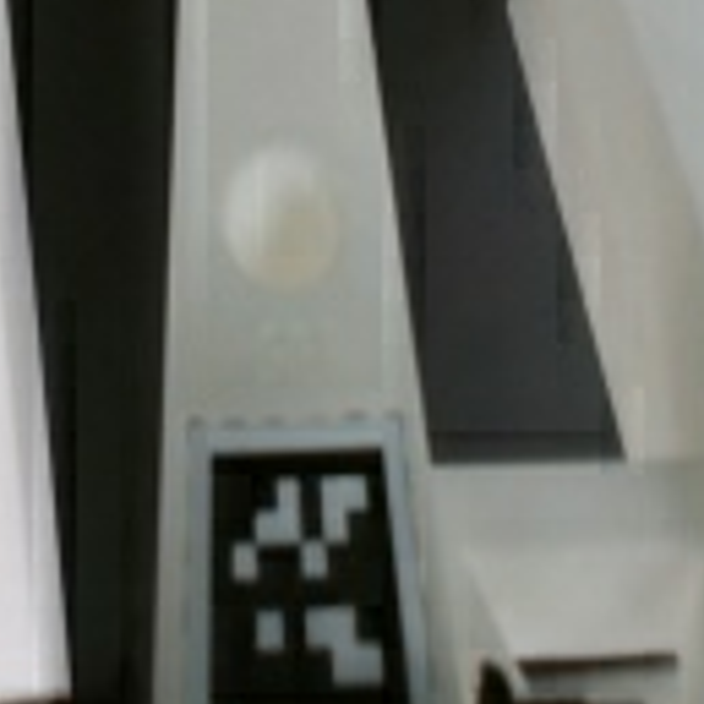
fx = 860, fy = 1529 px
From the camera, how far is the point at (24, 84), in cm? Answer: about 20.1 cm
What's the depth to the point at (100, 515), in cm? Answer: about 23.1 cm
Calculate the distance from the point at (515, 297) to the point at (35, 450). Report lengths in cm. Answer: about 12.7 cm
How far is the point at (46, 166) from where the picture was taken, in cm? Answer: about 20.7 cm
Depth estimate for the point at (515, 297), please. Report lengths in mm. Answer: about 235 mm
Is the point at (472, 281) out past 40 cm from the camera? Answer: no
